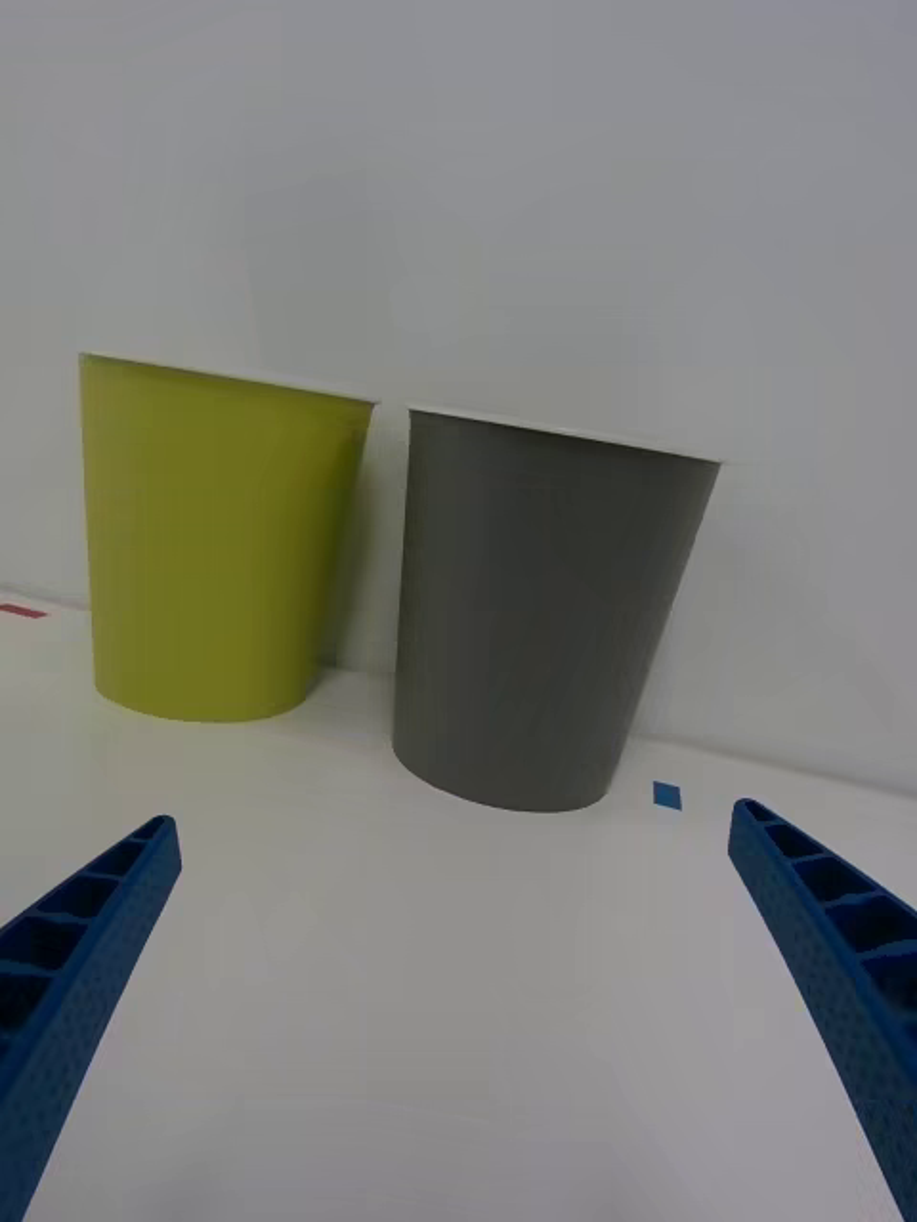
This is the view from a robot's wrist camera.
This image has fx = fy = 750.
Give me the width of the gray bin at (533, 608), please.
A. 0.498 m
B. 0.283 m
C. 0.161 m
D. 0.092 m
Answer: C
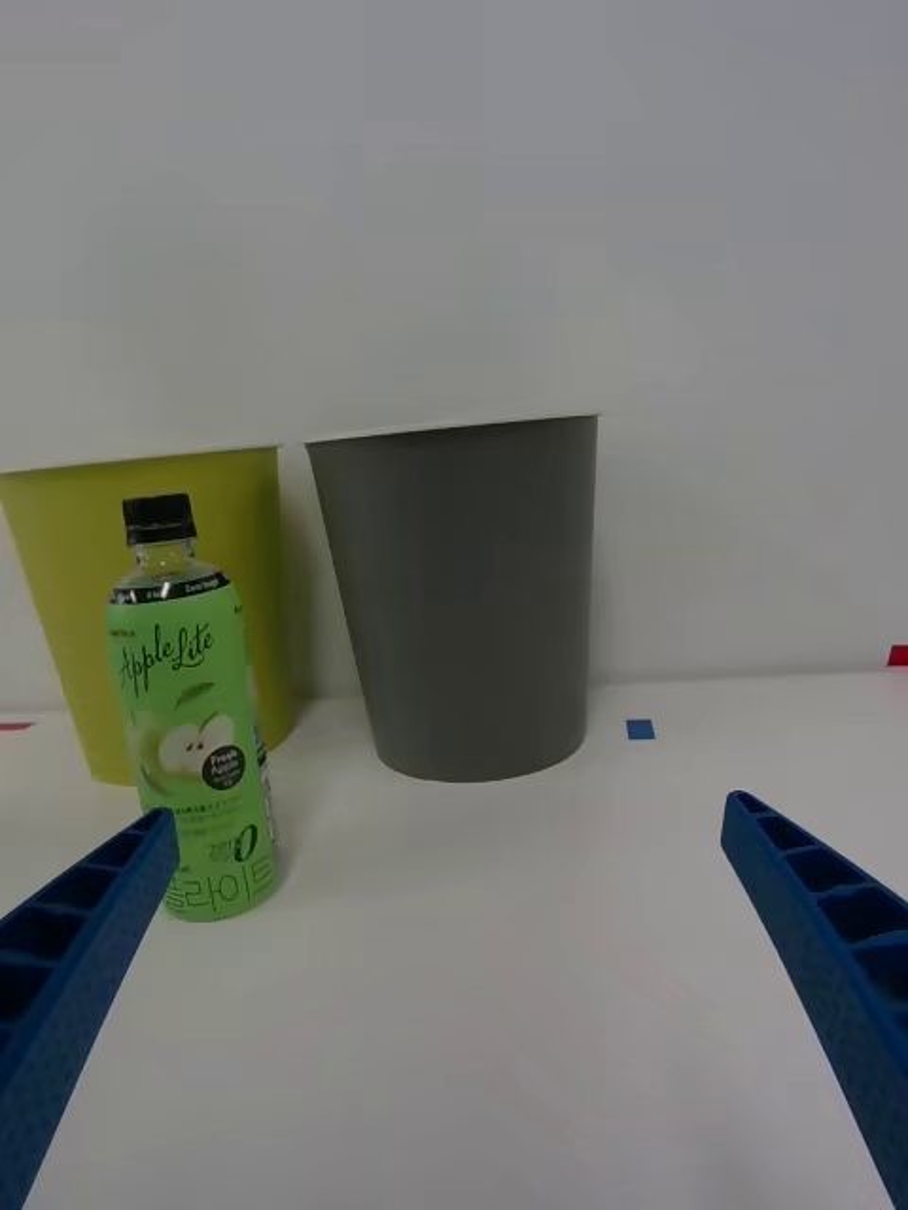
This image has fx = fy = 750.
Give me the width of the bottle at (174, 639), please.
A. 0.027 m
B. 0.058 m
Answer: B
